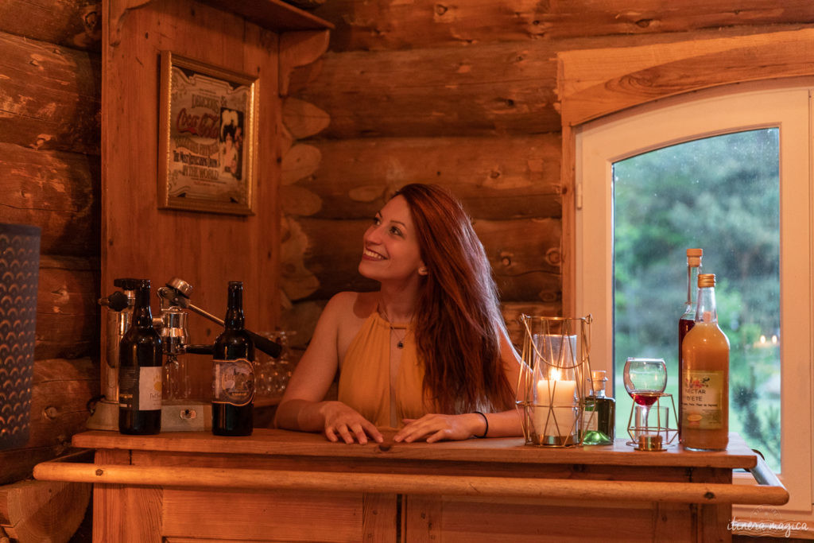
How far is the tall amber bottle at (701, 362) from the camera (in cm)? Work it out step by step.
Edges: (707, 273), (703, 450)
Actual size ≈ 32.6 cm
Apparent size = √((707 - 703)² + (450 - 273)²) = 177 px
Focal length ≈ 1760 px
Distance from the camera = focal length × actual size / apparent size = 1760 × 32.6 / 177 = 324.2 cm
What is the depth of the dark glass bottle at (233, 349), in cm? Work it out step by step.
Edges: (235, 281), (232, 436)
Actual size ≈ 29.6 cm
Apparent size = √((235 - 232)² + (436 - 281)²) = 155 px
Distance from the camera = focal length × actual size / apparent size = 1760 × 29.6 / 155 = 336.1 cm
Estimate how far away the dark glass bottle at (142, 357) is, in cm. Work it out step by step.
Edges: (140, 279), (139, 434)
Actual size ≈ 29.4 cm
Apparent size = √((140 - 139)² + (434 - 279)²) = 155 px
Distance from the camera = focal length × actual size / apparent size = 1760 × 29.4 / 155 = 333.8 cm
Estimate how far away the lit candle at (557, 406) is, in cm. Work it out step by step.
Edges: (554, 367), (553, 437)
Actual size ≈ 12.8 cm
Apparent size = √((554 - 553)² + (437 - 367)²) = 70 px
Distance from the camera = focal length × actual size / apparent size = 1760 × 12.8 / 70 = 321.8 cm
